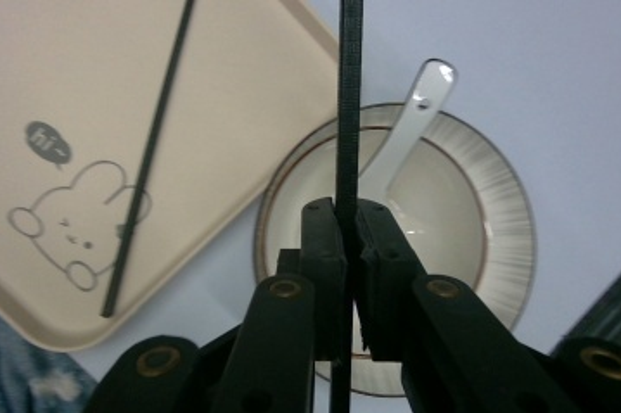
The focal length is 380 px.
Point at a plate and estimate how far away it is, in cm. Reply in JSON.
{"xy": [457, 201], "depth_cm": 20.2}
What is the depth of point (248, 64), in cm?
24.9
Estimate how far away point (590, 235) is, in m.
0.282
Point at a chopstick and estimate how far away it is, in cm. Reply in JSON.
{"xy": [121, 260], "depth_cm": 23.7}
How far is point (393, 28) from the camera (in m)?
0.264
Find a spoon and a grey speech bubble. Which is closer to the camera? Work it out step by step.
Spoon: pixel (436, 73), depth ≈ 17.1 cm
Grey speech bubble: pixel (47, 144), depth ≈ 23.4 cm
Comparison: 17.1 < 23.4
Closer to the camera: spoon
